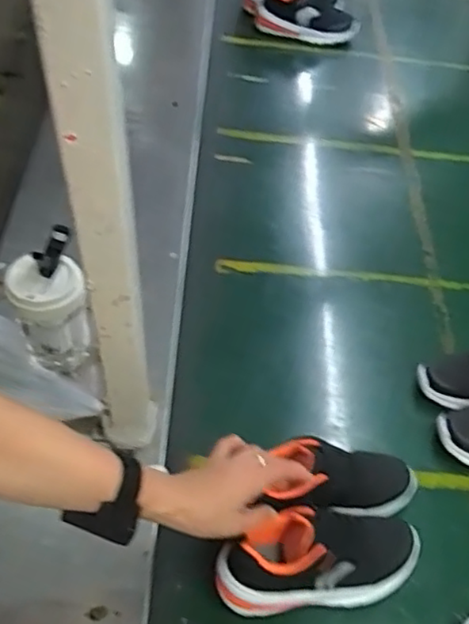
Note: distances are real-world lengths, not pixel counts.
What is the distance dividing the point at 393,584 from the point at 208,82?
1099 mm

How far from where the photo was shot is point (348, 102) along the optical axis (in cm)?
147.2

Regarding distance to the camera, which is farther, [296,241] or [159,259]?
[296,241]

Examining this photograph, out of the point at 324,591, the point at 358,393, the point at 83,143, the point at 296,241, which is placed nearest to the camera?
the point at 83,143

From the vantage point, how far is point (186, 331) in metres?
0.907

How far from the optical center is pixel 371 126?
1.443 meters

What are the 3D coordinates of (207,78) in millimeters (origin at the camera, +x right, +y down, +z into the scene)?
(-56, -488, 1412)

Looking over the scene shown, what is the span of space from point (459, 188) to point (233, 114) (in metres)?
0.465

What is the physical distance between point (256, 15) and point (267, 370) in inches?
39.93

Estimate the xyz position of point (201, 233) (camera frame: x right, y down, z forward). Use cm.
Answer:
(-5.3, -12.4, 105.7)

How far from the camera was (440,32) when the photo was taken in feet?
5.775

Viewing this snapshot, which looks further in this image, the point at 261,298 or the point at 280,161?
the point at 280,161

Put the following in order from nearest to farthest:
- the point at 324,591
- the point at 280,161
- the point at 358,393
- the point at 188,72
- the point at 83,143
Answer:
the point at 83,143 < the point at 324,591 < the point at 358,393 < the point at 280,161 < the point at 188,72

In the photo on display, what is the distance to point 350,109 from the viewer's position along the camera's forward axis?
1476 mm

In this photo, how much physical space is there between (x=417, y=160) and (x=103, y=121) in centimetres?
95.3

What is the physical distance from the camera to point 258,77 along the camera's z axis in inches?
56.15

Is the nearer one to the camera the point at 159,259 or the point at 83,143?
the point at 83,143

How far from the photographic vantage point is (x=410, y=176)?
1211 mm

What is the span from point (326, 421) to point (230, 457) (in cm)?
24.3

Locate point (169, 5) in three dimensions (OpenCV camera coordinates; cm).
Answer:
(-15.3, -72.4, 161.7)

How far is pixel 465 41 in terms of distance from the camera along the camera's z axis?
173.5cm

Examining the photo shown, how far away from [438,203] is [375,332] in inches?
16.73

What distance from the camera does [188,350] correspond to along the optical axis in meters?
0.894
